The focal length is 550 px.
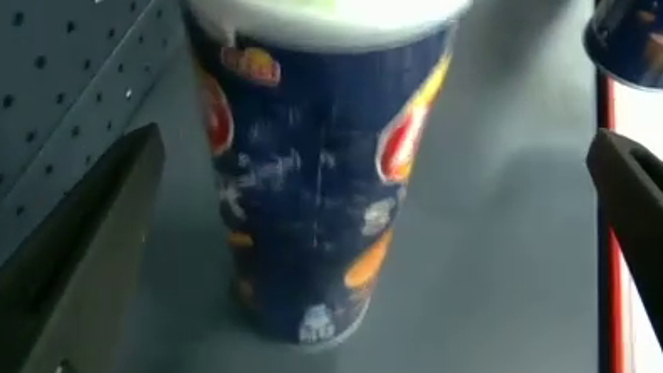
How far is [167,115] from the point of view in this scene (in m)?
0.346

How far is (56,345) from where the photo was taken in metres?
0.076

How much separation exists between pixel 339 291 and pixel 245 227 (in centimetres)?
5.1

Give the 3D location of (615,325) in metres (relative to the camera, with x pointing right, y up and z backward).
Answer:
(0.145, -0.071, -0.280)

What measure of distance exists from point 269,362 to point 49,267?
0.191 meters

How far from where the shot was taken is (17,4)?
227mm

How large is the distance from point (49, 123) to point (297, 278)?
154mm

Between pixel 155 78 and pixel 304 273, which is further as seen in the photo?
pixel 155 78

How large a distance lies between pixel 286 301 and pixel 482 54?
0.246m

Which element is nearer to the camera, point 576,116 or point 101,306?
point 101,306

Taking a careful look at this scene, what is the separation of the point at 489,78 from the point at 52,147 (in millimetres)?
266

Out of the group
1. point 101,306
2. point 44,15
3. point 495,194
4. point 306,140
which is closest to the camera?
point 101,306

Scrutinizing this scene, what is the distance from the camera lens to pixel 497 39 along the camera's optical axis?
38.9 cm

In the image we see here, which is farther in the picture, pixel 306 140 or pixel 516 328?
pixel 516 328

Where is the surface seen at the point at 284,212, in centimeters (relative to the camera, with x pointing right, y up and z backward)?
(-1.4, -0.8, -16.1)

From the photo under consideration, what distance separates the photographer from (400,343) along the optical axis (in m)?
0.269

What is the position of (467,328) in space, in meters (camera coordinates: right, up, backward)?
(0.067, -0.070, -0.274)

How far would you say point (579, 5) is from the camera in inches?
16.37

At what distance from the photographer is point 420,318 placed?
0.276 metres

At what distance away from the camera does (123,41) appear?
0.307m

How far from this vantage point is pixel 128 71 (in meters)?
0.319

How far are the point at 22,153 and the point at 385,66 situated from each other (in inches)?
8.03

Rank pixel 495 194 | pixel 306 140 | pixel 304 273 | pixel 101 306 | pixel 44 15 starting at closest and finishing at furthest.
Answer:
1. pixel 101 306
2. pixel 306 140
3. pixel 304 273
4. pixel 44 15
5. pixel 495 194
